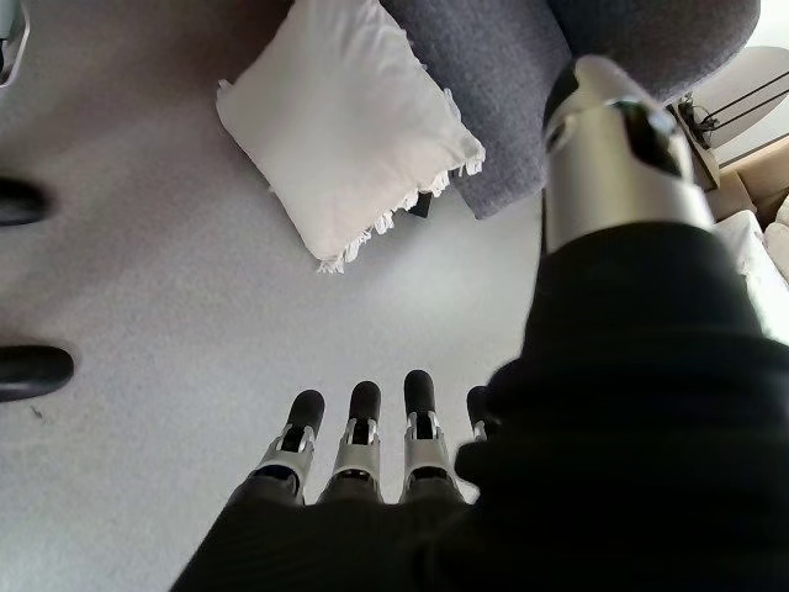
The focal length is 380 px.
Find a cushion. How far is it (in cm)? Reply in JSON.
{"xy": [349, 130], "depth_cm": 60.2}
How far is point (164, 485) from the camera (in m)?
0.537
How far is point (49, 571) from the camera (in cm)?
44.7
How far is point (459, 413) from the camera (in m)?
0.907
